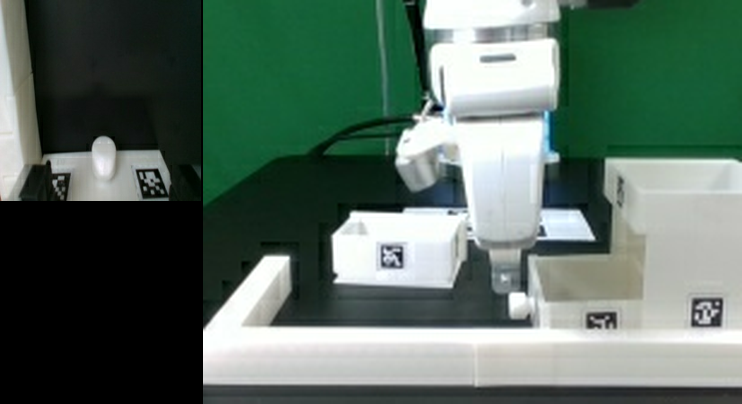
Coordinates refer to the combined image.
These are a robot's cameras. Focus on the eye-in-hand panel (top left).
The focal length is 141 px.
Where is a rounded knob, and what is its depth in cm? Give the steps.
Position in the image: (104, 157)
Edges: (91, 158), (116, 158)
Apparent span = 116 - 91 = 25 px
Physical span ≈ 1.9 cm
Depth = focal length * physical span / apparent span = 141 * 1.9 / 25 = 10.7 cm
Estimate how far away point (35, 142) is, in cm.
12.5
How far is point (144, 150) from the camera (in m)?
0.142
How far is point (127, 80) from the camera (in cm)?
12.6
